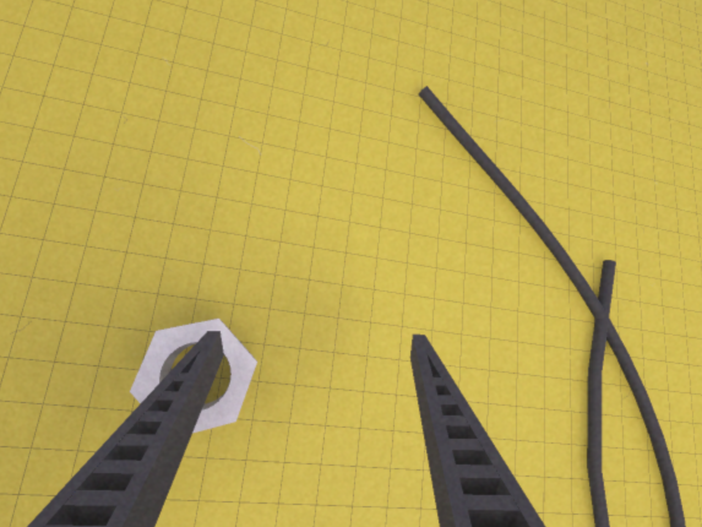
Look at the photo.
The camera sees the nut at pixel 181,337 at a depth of 0.152 metres.
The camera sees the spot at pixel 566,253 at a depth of 0.217 metres.
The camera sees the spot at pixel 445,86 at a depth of 0.227 metres.
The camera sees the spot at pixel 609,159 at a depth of 0.245 metres.
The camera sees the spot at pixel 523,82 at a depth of 0.241 metres.
